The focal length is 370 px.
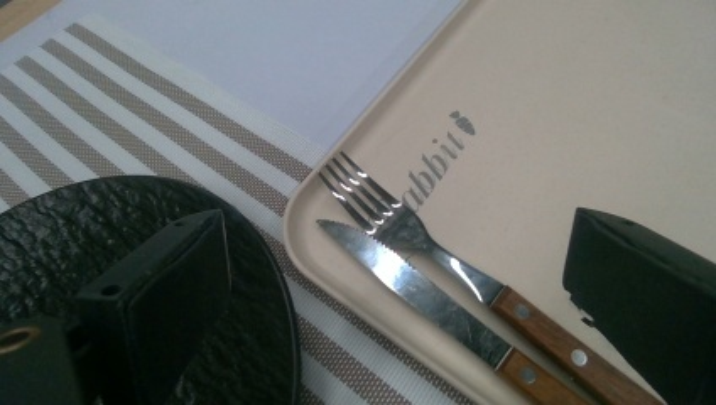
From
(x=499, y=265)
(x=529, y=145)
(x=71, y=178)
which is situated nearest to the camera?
(x=499, y=265)

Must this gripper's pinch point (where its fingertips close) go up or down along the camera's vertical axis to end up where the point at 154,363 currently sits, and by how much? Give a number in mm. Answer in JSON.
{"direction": "down", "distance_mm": 22}

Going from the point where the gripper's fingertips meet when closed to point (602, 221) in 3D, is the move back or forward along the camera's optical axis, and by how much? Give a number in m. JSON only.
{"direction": "back", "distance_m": 0.031}

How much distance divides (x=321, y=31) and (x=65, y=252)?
0.214 metres

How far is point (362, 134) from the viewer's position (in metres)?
0.212

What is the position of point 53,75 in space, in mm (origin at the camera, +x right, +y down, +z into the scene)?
(-230, -96, 275)

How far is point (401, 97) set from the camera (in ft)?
0.742

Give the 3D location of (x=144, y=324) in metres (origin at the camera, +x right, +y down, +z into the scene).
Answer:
(-0.036, 0.021, 0.061)

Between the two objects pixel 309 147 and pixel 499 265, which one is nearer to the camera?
pixel 499 265

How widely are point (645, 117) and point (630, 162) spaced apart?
0.036m

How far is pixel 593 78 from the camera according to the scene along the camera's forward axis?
22.5cm

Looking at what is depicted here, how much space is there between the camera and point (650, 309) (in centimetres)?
6.9

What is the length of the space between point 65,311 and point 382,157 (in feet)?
0.586

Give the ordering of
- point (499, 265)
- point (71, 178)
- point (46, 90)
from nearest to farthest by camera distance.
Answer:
point (499, 265) < point (71, 178) < point (46, 90)

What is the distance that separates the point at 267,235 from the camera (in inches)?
7.75

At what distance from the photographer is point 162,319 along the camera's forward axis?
2.60 inches

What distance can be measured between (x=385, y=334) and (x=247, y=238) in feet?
0.253

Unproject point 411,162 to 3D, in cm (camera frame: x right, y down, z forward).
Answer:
(3.1, -2.2, 20.7)

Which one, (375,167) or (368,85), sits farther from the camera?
(368,85)

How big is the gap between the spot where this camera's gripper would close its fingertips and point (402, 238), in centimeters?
7.6

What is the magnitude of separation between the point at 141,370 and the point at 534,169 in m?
0.198

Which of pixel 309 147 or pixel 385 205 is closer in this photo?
pixel 385 205

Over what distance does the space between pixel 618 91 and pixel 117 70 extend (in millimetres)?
343

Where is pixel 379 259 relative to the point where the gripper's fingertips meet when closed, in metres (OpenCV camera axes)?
(0.000, 0.022, 0.068)

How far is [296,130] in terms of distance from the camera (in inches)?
8.99

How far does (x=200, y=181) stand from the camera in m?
0.217

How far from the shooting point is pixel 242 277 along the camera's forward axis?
0.554ft
